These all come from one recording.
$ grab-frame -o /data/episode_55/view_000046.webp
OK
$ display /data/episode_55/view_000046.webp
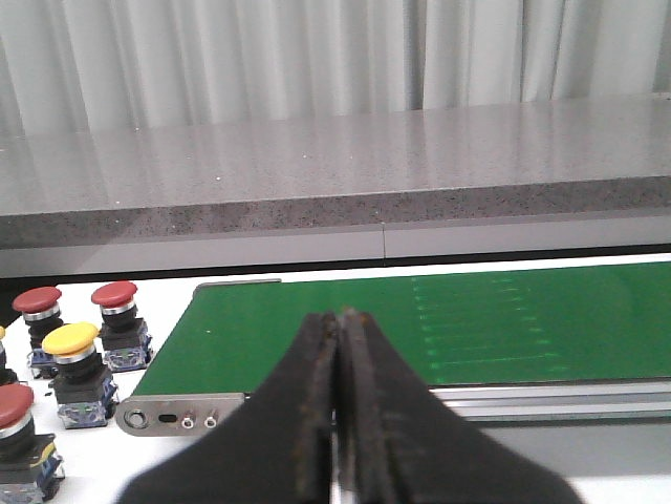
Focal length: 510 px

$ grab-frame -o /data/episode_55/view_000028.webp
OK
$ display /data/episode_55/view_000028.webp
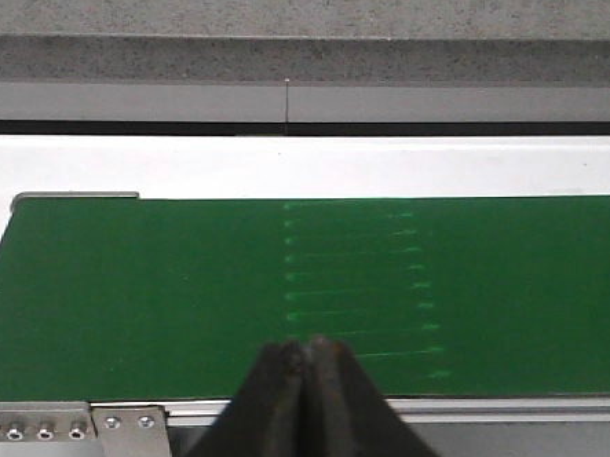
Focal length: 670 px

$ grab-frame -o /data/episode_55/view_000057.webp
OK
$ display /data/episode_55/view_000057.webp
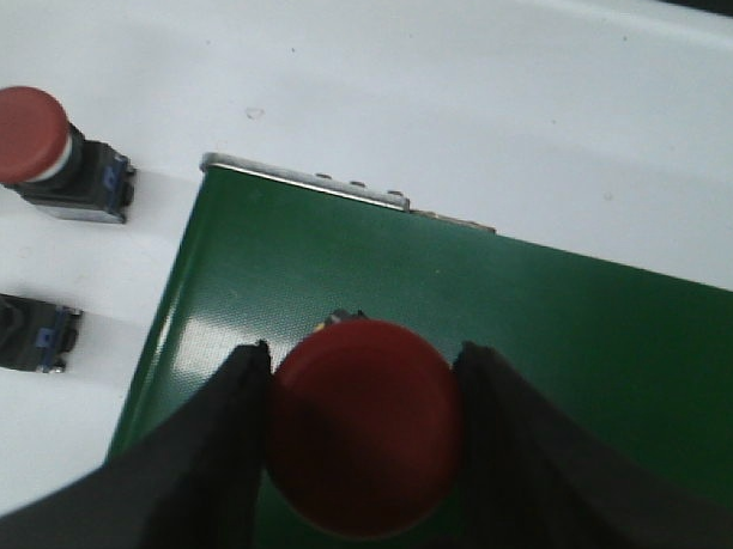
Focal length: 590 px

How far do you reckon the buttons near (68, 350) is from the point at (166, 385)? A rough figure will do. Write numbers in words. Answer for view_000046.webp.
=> Ten centimetres.
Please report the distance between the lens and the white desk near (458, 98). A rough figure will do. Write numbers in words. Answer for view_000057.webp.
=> Thirty-two centimetres.
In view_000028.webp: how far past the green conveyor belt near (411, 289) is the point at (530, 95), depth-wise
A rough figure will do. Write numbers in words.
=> Twenty-three centimetres.
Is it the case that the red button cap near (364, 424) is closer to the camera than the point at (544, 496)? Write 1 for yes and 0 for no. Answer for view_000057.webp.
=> 0
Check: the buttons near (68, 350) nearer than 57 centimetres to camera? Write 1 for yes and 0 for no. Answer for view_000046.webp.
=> 1
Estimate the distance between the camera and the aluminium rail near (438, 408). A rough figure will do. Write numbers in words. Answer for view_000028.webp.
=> Thirty-one centimetres.
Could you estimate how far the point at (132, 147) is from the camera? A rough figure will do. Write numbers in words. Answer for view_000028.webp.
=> Fifty-six centimetres.
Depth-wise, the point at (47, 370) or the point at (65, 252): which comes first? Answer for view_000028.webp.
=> The point at (47, 370).
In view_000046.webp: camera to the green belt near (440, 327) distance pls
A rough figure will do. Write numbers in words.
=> Thirty-five centimetres.
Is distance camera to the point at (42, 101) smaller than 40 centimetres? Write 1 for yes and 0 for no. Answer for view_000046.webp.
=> 0
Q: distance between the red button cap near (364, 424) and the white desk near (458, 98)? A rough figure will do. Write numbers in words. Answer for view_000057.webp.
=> Twenty-four centimetres.
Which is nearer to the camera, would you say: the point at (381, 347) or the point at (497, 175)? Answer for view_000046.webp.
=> The point at (381, 347).
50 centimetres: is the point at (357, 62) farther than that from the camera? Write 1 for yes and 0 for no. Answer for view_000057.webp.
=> 0
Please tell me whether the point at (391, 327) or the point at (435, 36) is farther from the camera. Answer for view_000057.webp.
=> The point at (435, 36).
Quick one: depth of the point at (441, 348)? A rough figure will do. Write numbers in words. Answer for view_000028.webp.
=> Thirty-four centimetres.
